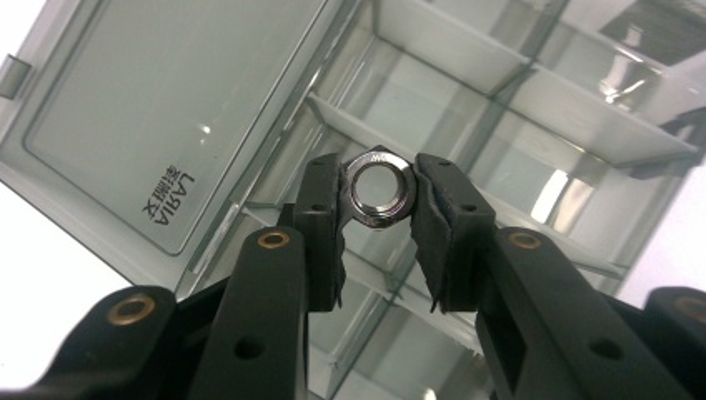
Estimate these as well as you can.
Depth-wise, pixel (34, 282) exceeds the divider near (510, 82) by 29 millimeters.
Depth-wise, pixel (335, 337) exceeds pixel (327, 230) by 87 millimeters.
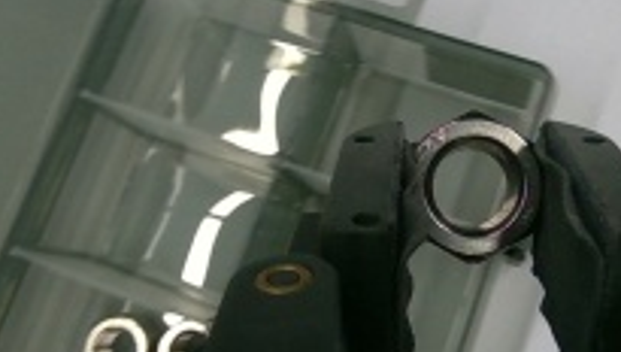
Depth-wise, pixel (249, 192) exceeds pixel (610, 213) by 153 millimeters.
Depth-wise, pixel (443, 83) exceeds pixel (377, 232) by 137 millimeters.
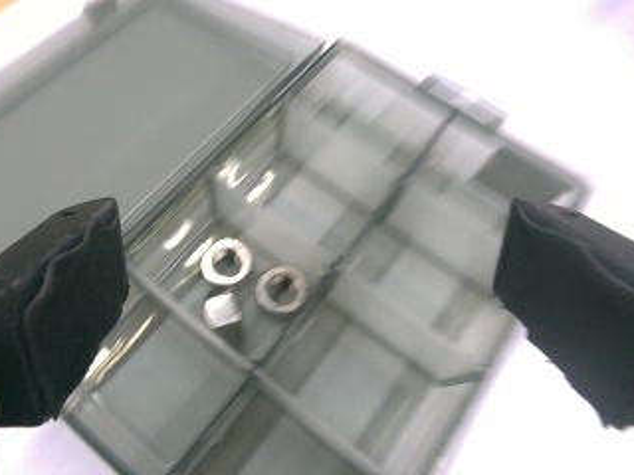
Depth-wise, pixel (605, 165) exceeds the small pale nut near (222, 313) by 75 millimeters.
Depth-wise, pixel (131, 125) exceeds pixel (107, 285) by 134 millimeters.
